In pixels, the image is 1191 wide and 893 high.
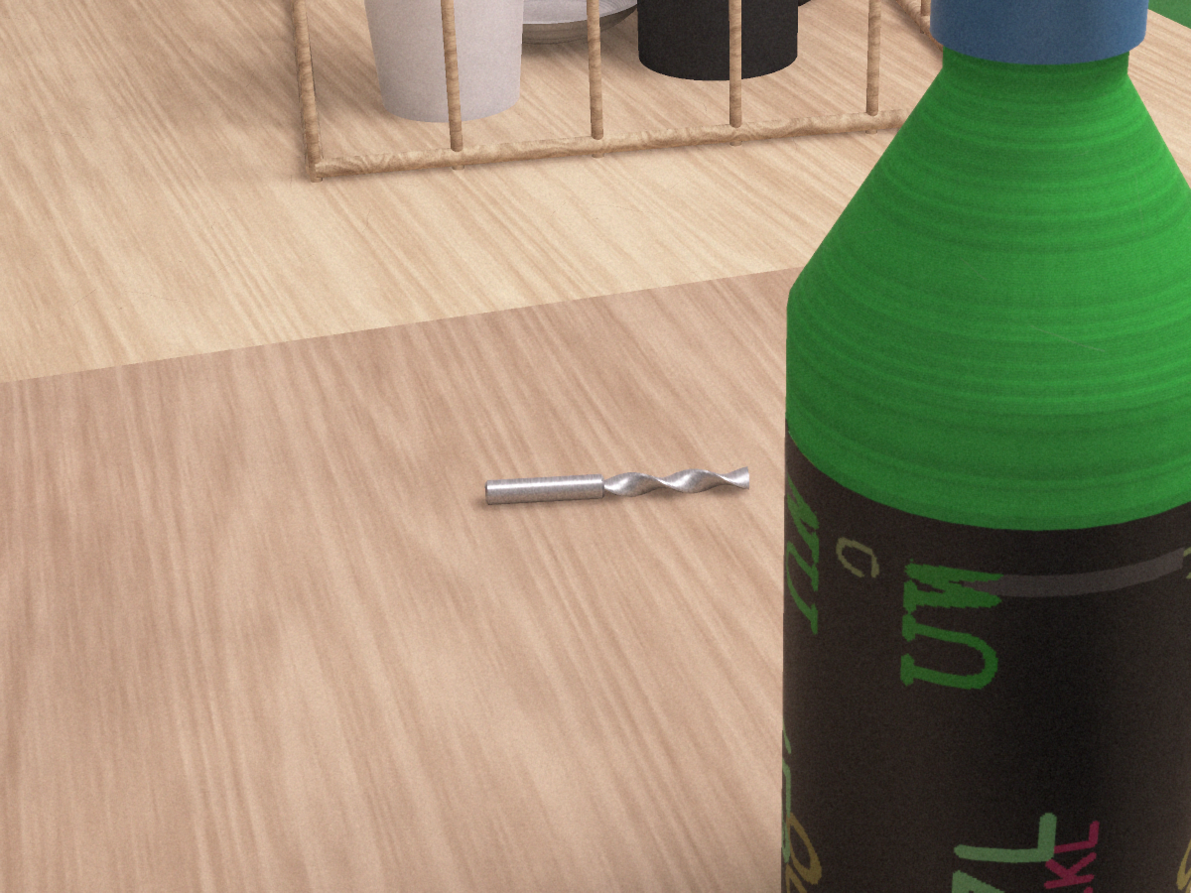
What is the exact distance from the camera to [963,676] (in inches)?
12.79

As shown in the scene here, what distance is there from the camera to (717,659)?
480 millimetres

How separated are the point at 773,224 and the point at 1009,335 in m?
0.390

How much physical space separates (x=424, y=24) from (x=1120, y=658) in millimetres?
489

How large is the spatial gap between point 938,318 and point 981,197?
1.8cm

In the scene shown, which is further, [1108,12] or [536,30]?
[536,30]

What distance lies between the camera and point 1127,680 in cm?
32.6

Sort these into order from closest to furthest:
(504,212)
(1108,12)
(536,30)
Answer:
(1108,12) < (504,212) < (536,30)

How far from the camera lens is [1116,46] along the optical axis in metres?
0.300

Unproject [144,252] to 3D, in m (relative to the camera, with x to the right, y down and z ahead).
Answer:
(-0.140, -0.060, 0.687)

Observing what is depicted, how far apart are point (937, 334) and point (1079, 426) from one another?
2.3 centimetres

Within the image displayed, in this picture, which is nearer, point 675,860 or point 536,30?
point 675,860

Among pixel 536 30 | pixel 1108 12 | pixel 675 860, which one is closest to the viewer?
pixel 1108 12

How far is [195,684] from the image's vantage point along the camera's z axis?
479mm

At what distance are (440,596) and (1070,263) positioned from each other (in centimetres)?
23.5

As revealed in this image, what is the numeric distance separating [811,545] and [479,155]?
42.2 cm

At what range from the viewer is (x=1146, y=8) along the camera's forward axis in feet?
1.000

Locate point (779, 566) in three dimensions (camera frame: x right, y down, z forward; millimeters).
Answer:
(43, 28, 513)

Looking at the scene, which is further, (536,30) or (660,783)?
(536,30)

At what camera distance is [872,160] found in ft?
2.410

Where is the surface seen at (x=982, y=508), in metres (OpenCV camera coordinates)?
(0.054, 0.009, 0.311)

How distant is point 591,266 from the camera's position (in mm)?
666

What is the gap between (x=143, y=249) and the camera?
68.9 cm
